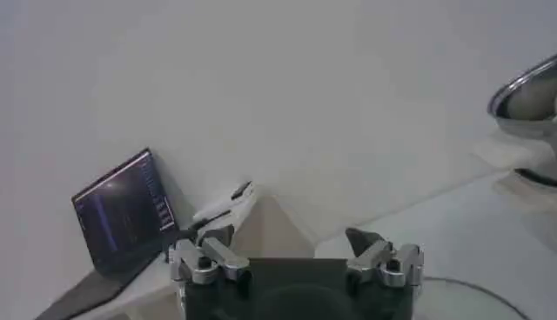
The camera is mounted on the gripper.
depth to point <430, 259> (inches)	19.5
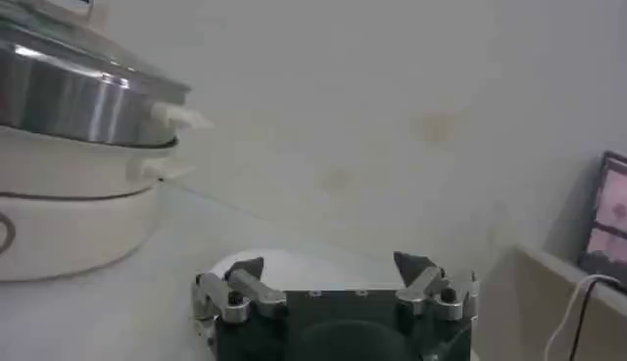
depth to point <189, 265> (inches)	17.0
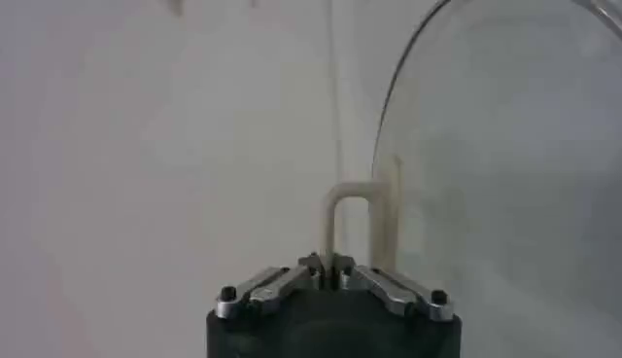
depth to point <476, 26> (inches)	7.3
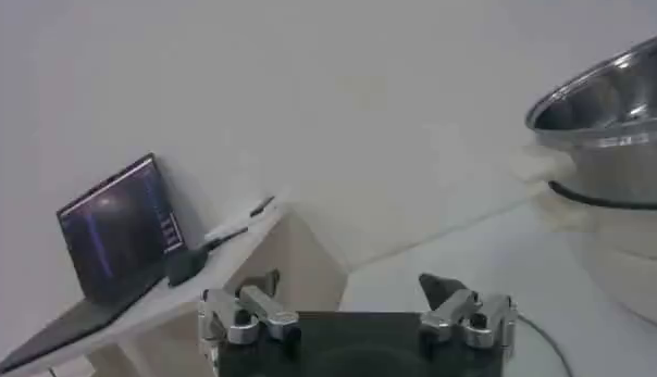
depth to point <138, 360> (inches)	34.6
